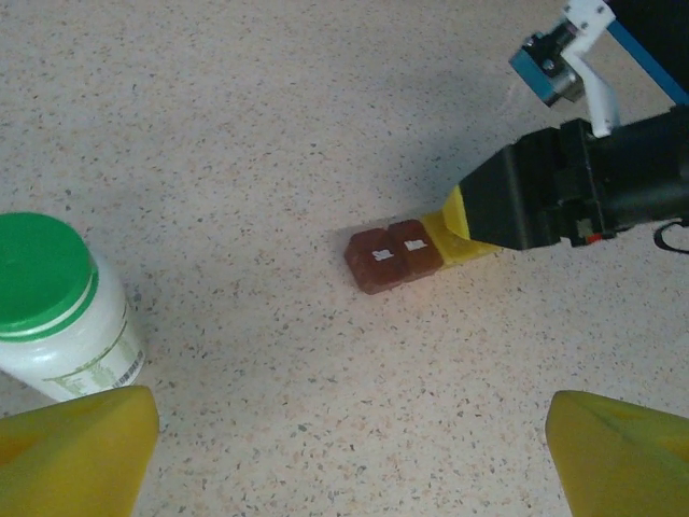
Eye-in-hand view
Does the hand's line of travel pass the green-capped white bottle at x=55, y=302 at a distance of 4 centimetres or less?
nope
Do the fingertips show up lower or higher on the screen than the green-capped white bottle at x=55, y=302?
lower
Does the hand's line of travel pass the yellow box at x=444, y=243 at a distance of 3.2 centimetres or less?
nope
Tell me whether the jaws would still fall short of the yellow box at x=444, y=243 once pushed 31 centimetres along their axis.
nope
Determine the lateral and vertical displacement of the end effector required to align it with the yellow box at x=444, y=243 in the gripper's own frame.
right 6.3 centimetres, down 4.8 centimetres
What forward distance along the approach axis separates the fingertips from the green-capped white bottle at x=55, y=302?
3.8 centimetres
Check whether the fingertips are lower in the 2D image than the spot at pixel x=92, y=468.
nope
